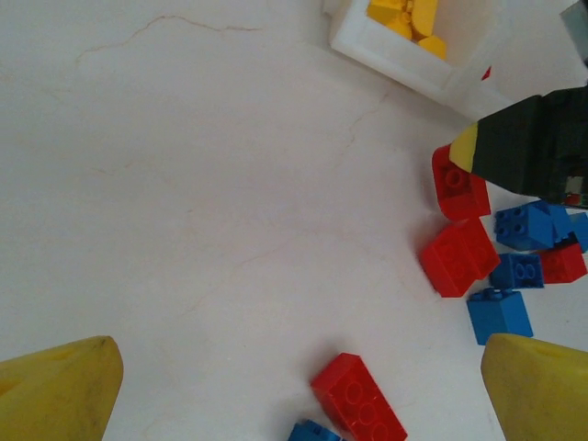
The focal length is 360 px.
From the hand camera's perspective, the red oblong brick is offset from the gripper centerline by 12.1 centimetres down.
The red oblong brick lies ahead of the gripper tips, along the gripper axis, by 8.1 centimetres.
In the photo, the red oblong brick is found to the right of the gripper.
